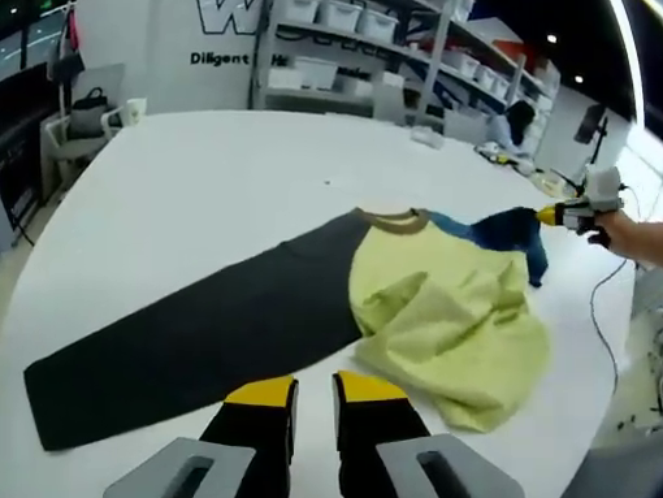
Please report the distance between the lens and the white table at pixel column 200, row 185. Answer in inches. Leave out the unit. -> 15.7
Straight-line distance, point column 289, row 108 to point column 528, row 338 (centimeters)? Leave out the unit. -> 264.9
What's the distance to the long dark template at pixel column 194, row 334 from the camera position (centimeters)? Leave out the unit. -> 20.7
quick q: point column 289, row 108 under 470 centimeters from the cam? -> Yes
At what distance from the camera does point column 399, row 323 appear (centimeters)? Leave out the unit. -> 21.0
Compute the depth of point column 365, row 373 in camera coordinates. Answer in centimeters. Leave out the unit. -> 21.9
